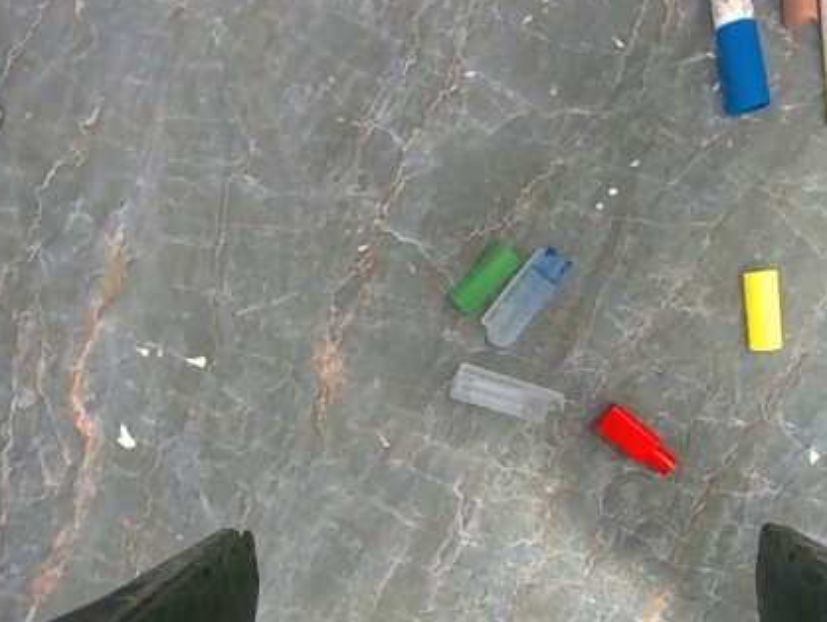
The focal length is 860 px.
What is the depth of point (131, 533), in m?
0.37
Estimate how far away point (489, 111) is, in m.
0.34
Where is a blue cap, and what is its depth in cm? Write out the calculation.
Pixel: (742, 64)
Edges: (734, 20), (749, 112)
Size in the image = sqrt((749 - 734)**2 + (112 - 20)**2) = 93 px
Physical size ~ 3.3 cm
Depth = focal length * physical size / size in the image = 860 * 3.3 / 93 = 30.5 cm
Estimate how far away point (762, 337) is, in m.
0.33
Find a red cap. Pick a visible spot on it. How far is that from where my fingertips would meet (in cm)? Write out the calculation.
Where the fingertips would meet: at (502, 545), depth ~ 14.9 cm
Red cap: at (620, 426), depth ~ 33.8 cm
Forward = object depth - fingertip depth = 33.8 - 14.9 = 18.9 cm
Right of the fingertips ~ 4.4 cm
Down from the fingertips ~ -2.3 cm
Total distance = sqrt(forward**2 + right**2 + down**2) = sqrt(18.9**2 + 4.4**2 + (-2.3)**2) = 19.5 cm
